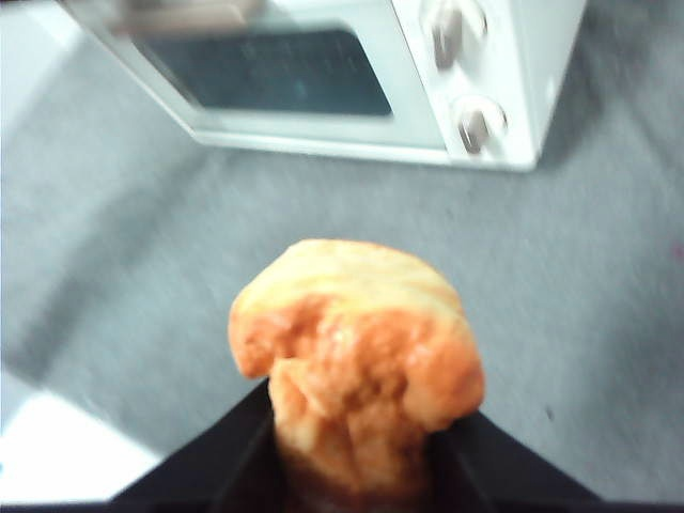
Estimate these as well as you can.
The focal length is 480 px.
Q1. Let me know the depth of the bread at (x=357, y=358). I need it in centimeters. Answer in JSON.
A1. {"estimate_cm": 7.7}

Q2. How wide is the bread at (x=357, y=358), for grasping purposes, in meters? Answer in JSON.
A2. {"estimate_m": 0.038}

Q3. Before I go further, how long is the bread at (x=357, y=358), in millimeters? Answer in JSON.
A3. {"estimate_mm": 53}

